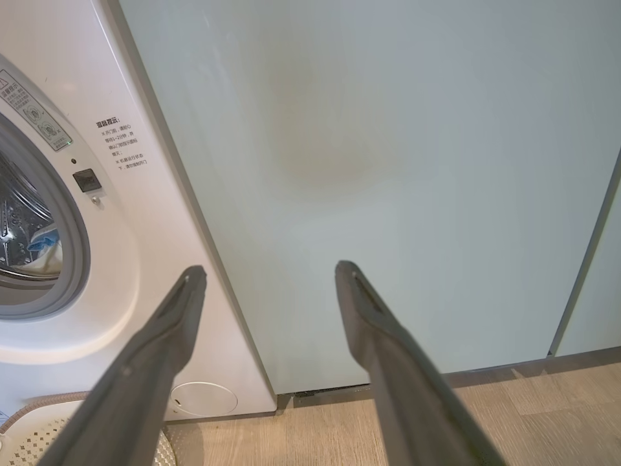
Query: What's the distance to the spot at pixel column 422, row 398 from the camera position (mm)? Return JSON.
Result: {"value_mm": 65}
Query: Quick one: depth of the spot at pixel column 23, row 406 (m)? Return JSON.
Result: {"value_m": 0.486}
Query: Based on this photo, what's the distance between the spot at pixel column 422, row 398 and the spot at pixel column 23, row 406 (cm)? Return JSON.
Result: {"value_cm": 73.2}
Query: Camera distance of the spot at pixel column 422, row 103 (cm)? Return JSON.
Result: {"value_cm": 27.2}
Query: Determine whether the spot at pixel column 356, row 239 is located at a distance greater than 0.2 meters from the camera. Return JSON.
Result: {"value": true}
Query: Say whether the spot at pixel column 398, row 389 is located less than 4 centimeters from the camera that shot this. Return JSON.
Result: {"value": false}
